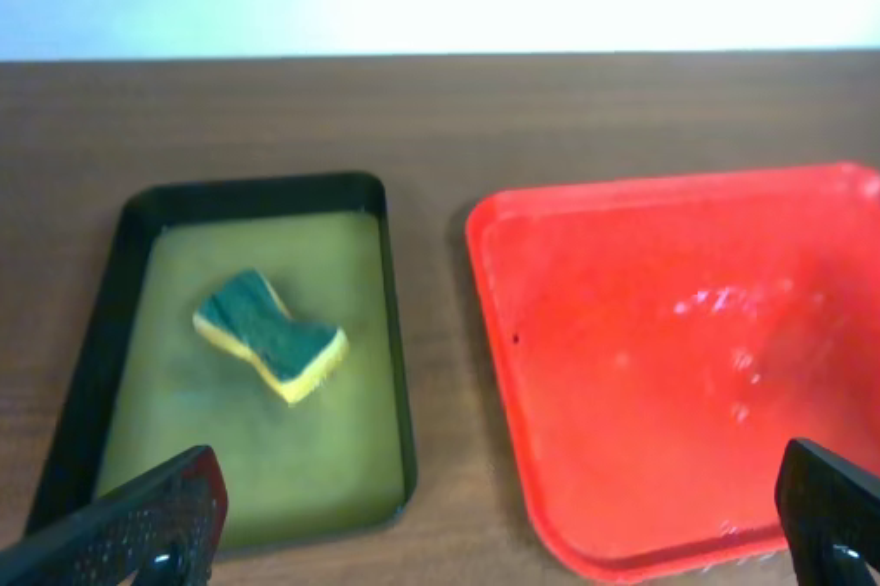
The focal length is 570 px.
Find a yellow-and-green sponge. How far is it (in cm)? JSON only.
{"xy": [292, 351], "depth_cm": 34.9}
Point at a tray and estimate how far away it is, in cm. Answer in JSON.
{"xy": [740, 311], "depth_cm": 43.7}
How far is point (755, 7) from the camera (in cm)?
66.7
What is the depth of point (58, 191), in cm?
45.3
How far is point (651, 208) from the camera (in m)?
0.501
